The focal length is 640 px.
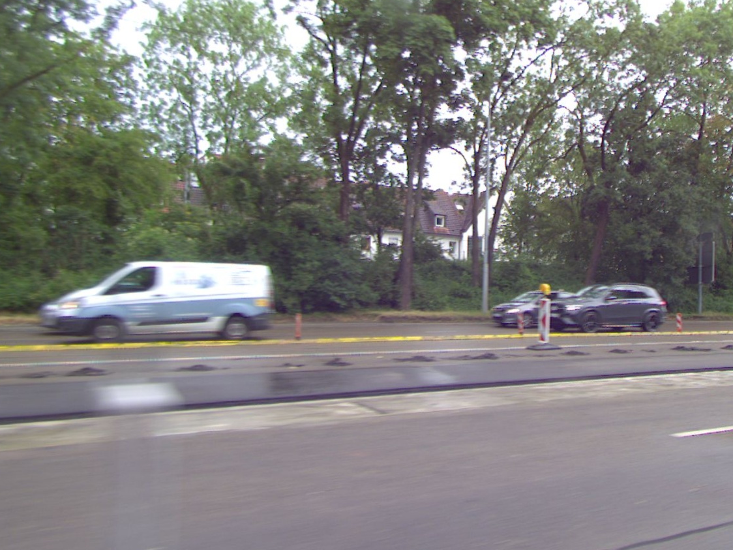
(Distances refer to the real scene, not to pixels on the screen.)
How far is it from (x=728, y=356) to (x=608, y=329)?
7.77m

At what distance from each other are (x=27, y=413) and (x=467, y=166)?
99.3ft

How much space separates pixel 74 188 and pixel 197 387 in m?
22.2

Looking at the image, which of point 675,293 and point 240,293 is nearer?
point 240,293

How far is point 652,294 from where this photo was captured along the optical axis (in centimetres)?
2288

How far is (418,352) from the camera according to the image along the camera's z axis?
43.2ft

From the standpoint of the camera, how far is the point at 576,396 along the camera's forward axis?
842cm

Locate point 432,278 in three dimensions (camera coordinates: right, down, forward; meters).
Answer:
(3.11, 0.16, 29.86)

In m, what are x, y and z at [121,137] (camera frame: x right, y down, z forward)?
(-10.00, -5.47, 28.50)

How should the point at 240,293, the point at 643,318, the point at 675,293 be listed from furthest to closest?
the point at 675,293, the point at 643,318, the point at 240,293

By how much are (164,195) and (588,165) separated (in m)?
23.4

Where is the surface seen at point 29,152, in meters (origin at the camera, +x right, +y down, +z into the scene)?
(-11.50, -4.01, 24.13)

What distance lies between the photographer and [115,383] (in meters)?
9.48

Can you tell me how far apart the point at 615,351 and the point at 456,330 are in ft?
18.5

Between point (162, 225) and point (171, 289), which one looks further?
point (162, 225)

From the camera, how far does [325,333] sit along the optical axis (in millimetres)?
17243

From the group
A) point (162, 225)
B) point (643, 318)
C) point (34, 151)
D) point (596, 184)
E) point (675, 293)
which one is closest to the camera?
point (643, 318)

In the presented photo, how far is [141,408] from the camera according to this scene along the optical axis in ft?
27.1

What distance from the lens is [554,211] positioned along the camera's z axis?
140 ft

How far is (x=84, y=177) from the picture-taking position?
27.9 m

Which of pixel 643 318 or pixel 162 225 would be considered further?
pixel 162 225

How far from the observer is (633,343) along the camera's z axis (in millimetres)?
16254

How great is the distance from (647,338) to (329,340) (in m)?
9.15
